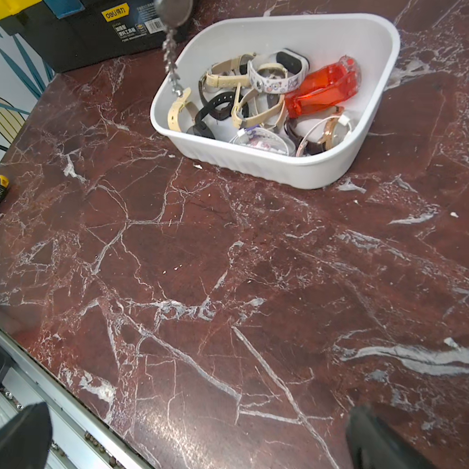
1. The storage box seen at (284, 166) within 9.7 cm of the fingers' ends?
nope
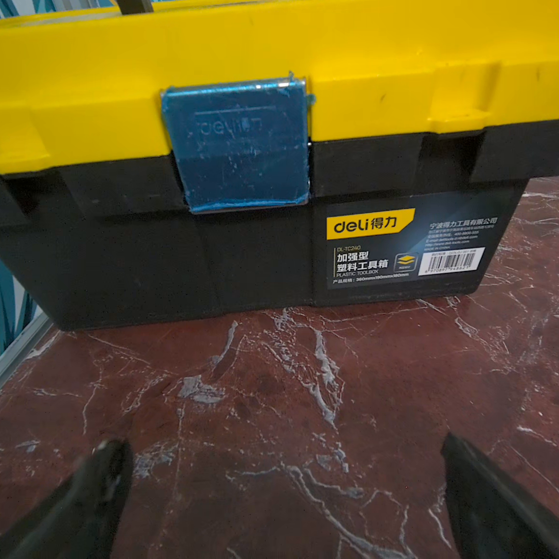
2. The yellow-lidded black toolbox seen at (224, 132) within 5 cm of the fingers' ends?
nope
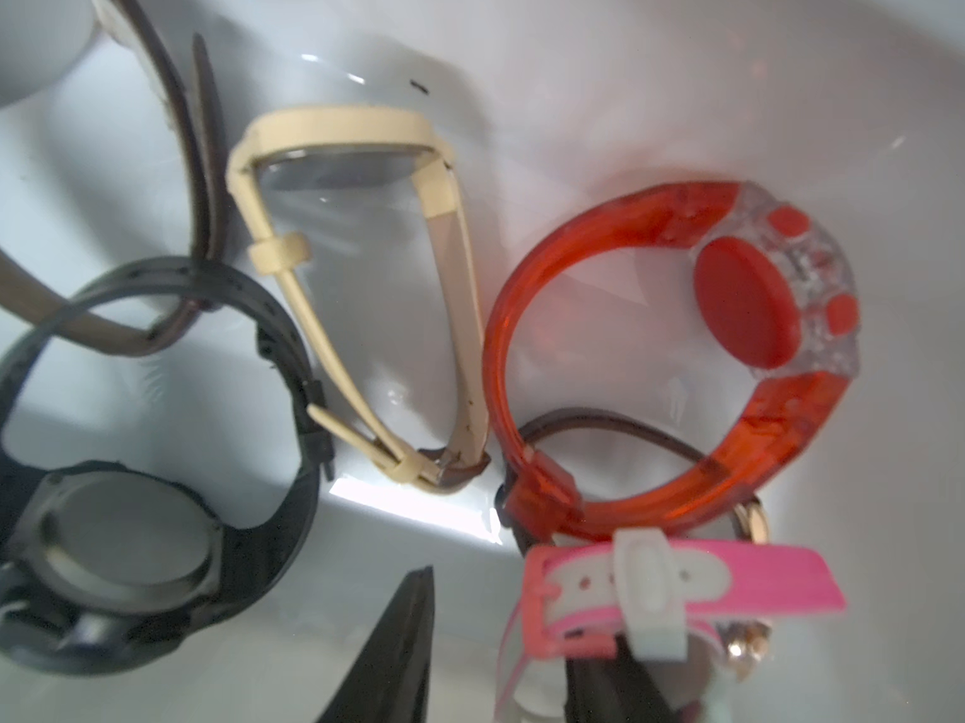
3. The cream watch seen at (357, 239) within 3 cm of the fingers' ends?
nope
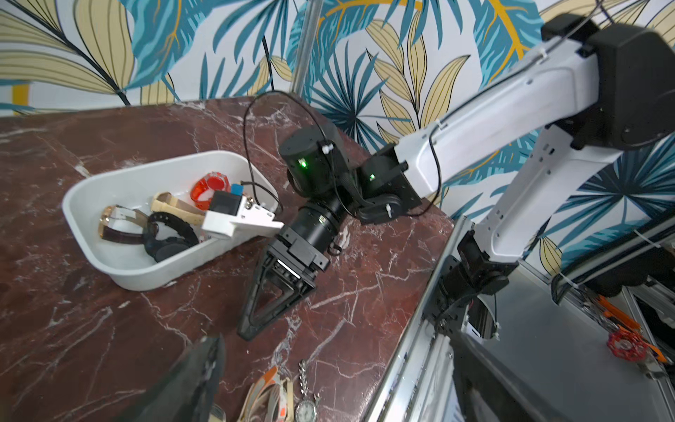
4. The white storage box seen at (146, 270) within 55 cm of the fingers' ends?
yep
